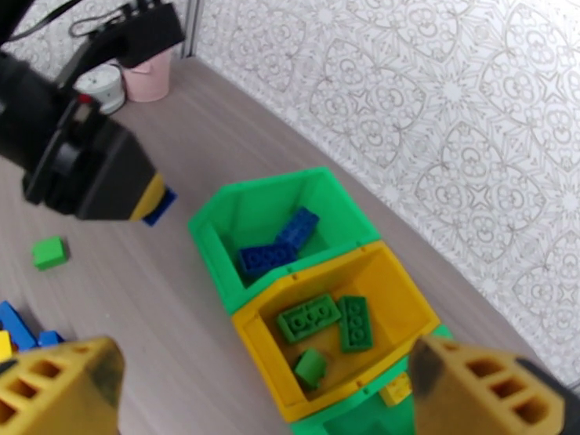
| wrist-cam end effector alignment to the yellow brick located at (393, 394) (centimetres; positive means right and down) | +13.2, +23.0 |
| the yellow brick located at (393, 394) forward separation from the gripper tips along the gripper's axis (centimetres) | 9.9 |
| depth of the green container located at (245, 215) (centimetres) | 39.6 |
| the blue brick located at (8, 317) distance from fingertips (centimetres) | 30.7 |
